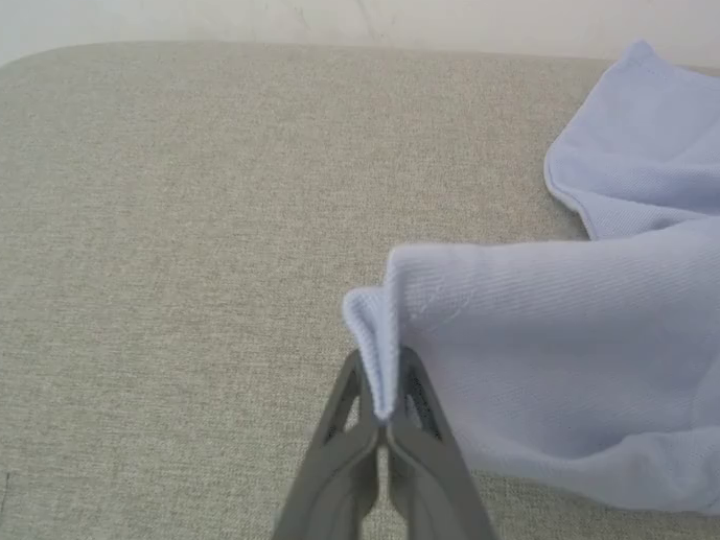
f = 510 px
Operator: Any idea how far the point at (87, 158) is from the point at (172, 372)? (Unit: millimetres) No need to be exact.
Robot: 162 millimetres.
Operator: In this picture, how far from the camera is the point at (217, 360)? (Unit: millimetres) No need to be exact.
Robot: 208 millimetres.
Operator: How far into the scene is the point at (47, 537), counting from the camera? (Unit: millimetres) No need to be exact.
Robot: 177 millimetres.
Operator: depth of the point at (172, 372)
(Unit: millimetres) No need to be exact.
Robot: 208 millimetres.
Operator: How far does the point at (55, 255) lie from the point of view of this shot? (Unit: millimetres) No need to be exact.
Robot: 254 millimetres.
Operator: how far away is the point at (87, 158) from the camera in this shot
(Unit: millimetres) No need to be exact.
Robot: 303 millimetres.
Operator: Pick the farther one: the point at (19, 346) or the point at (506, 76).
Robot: The point at (506, 76).
